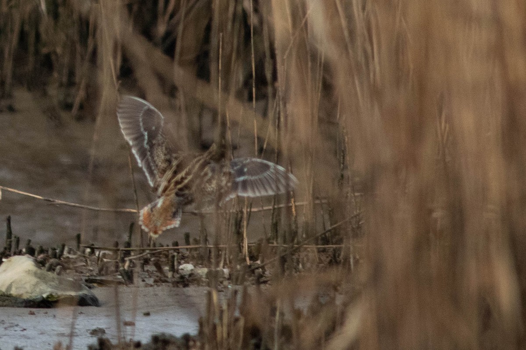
**Depth of the broken reed stump seen at (8,235) from the viewer? Roughly is fine. Use a full sentence.**
Seen from the camera, the broken reed stump seen at (8,235) lies at a depth of 8 ft.

